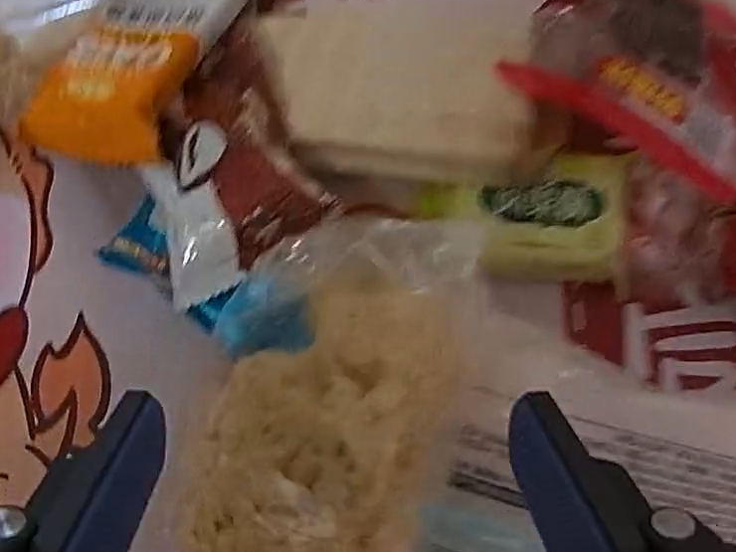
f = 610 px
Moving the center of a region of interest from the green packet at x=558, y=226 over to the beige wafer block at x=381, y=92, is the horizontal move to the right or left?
Left.
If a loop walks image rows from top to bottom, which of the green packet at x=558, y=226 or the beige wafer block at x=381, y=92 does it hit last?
The green packet.
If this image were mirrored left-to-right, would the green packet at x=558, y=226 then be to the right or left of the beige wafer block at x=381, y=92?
Left.
